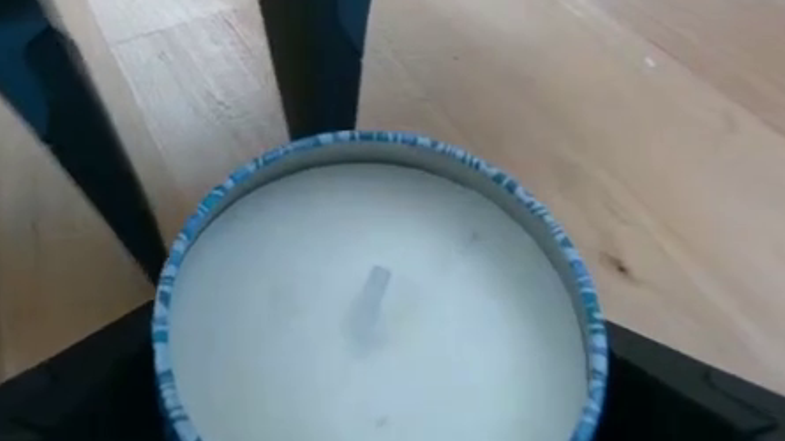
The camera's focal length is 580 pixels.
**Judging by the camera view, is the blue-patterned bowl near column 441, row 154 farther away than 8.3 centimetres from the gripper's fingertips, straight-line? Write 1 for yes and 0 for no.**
0

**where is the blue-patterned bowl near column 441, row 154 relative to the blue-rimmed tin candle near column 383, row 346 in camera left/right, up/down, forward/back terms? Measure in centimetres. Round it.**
right 1, up 3, forward 1

